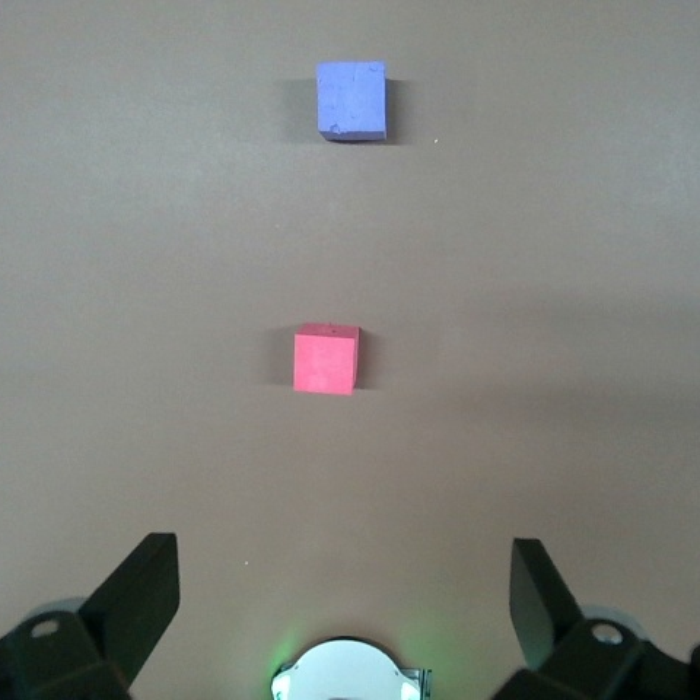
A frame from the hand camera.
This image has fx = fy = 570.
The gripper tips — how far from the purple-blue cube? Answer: About 44.9 cm straight-line.
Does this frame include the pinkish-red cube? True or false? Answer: true
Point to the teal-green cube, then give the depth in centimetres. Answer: This photo doesn't show any teal-green cube.
